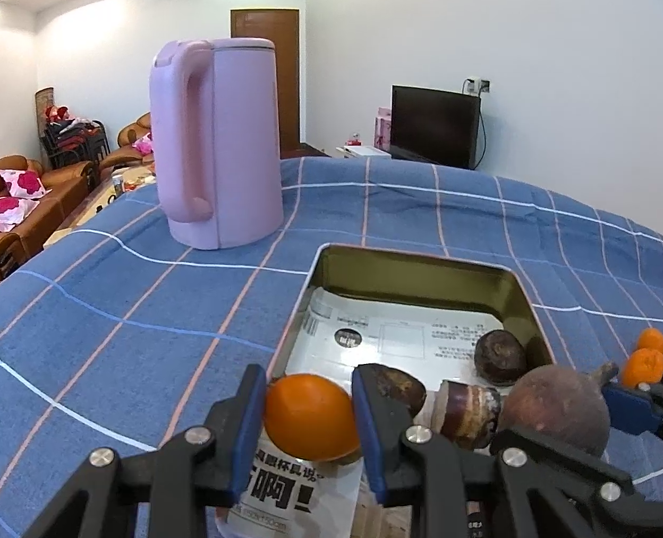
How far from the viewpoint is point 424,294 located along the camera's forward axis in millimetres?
247

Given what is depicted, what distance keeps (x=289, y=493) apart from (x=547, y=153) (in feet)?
5.181

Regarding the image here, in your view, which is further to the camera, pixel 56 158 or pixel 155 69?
pixel 56 158

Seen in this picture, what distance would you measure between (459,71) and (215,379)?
1.993 m

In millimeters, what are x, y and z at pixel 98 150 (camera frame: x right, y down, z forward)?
(-2614, -1417, 2824)

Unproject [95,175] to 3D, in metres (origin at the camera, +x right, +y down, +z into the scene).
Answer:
(-2.403, -1.021, 2.606)

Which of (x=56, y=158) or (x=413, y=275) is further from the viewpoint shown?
(x=56, y=158)

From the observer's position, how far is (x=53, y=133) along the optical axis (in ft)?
7.717

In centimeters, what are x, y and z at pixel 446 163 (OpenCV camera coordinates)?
(63.9, -58.9, 165.3)

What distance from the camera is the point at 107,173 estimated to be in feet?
8.216

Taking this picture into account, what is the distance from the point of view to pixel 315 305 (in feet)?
0.767

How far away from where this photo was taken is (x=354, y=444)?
0.107 m

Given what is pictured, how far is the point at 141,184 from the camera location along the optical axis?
1553mm

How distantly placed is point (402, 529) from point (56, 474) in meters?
0.182

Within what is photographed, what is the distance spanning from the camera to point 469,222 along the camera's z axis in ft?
1.219

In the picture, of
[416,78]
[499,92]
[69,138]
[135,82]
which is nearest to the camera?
[499,92]

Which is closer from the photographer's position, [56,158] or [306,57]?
[56,158]

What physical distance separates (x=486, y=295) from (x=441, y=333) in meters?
0.051

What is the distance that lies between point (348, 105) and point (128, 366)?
3.201 meters

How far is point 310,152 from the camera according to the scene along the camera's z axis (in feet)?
13.155

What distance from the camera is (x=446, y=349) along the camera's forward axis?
0.210 metres

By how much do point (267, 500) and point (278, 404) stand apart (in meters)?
0.056

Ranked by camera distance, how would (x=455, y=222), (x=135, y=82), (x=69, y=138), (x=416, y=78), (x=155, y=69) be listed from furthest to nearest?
(x=135, y=82) > (x=69, y=138) > (x=416, y=78) > (x=455, y=222) > (x=155, y=69)
